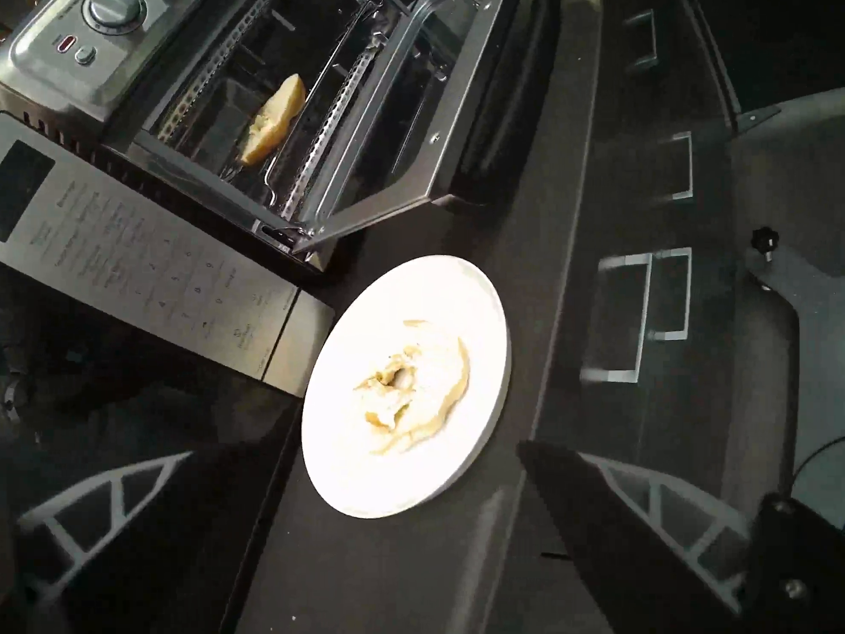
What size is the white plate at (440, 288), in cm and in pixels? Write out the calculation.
Actual size ≈ 17.7 cm
Edge pixels: (347, 514), (468, 262)
Apparent size = sqrt((468 - 347)^2 + (514 - 262)^2) = 280 px
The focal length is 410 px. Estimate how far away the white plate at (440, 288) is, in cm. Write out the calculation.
Distance from the camera = focal length * actual size / apparent size = 410 * 17.7 / 280 = 25.9 cm
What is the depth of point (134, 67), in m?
0.280
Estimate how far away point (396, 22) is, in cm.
47.5
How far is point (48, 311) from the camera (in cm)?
23.3
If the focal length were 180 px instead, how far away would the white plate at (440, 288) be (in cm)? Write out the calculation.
Distance from the camera = focal length * actual size / apparent size = 180 * 17.7 / 280 = 11.4 cm
